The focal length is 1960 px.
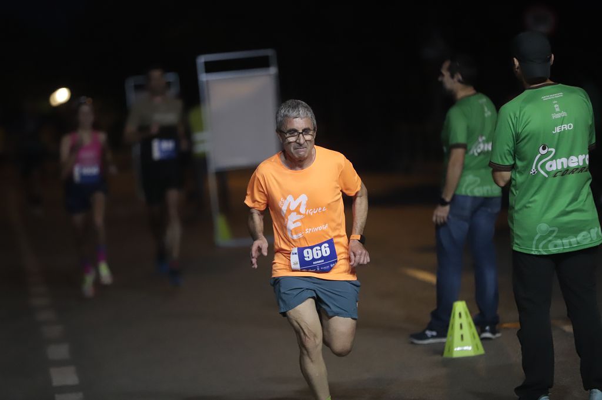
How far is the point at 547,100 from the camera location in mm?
10273

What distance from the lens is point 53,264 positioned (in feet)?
86.9

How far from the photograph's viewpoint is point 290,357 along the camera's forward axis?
1479 cm

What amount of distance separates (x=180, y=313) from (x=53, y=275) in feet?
20.3

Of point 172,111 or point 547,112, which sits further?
point 172,111

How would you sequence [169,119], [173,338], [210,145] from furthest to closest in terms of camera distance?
[210,145]
[169,119]
[173,338]

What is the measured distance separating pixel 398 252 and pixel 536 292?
13970mm

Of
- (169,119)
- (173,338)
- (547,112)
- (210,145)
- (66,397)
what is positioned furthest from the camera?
(210,145)

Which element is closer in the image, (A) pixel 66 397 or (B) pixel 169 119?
(A) pixel 66 397

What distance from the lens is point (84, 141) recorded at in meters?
21.4

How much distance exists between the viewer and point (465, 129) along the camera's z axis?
13.9 meters

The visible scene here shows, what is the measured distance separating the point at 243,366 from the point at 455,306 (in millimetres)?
1655

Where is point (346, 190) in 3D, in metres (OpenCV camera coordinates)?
(0.26, -0.06, 11.27)

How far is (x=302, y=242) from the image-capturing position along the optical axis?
35.7ft

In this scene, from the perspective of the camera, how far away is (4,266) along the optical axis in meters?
26.6

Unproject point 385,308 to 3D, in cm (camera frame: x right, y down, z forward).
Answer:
(77, 99, 1794)

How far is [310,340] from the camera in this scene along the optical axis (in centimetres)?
1054

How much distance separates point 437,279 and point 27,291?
8913 mm

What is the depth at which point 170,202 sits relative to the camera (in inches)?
854

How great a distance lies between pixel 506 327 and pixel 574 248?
5222mm

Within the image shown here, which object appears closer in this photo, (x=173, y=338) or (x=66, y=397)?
(x=66, y=397)

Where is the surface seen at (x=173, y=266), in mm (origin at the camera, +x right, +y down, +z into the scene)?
(-1393, 727, 21500)

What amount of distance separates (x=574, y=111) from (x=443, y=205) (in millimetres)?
3990
